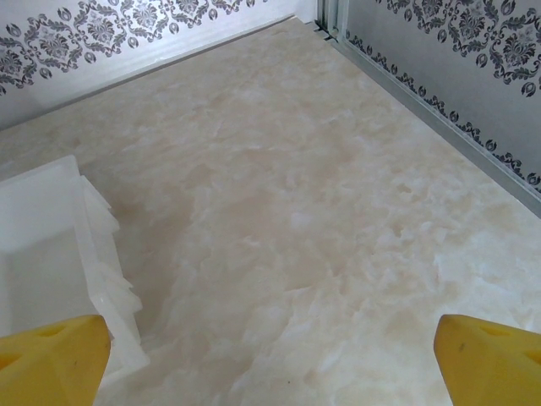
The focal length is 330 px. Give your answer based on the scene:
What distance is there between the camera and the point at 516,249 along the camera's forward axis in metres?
0.285

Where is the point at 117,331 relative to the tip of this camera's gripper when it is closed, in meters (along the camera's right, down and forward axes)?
(-0.105, 0.050, 0.132)

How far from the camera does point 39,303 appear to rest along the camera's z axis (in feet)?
0.970

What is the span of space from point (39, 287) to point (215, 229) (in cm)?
16.9

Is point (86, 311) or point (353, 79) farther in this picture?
point (353, 79)

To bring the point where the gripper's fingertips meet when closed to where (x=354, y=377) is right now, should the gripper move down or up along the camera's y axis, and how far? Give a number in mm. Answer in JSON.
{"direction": "down", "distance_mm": 91}

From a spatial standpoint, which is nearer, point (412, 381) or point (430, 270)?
point (412, 381)

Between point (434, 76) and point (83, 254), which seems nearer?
point (83, 254)

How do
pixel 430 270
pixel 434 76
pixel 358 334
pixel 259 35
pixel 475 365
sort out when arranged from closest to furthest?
pixel 475 365, pixel 358 334, pixel 430 270, pixel 434 76, pixel 259 35

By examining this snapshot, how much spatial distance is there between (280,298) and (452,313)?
0.140 metres

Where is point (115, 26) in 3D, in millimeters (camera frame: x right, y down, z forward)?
(-202, -234, 428)

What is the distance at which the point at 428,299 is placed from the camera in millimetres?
269

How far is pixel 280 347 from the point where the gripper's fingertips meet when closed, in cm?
18.3

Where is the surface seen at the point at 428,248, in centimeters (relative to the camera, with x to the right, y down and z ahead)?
(14.0, 3.7, 29.3)

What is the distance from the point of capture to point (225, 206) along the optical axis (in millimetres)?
338

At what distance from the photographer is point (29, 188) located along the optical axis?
0.926ft

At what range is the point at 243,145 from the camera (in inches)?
15.08

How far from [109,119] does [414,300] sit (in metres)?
0.411

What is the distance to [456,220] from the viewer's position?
1.000 feet

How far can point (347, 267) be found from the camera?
29.0 centimetres

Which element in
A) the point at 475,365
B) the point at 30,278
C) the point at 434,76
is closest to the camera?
the point at 475,365

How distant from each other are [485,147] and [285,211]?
268 mm

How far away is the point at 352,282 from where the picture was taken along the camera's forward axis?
283mm

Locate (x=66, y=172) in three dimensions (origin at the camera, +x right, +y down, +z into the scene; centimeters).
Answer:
(-17.5, -2.9, 28.2)

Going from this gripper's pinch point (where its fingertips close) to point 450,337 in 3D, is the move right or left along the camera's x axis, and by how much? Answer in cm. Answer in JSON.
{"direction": "right", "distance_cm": 4.7}

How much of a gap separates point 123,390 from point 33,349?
8.78 inches

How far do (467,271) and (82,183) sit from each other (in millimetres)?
332
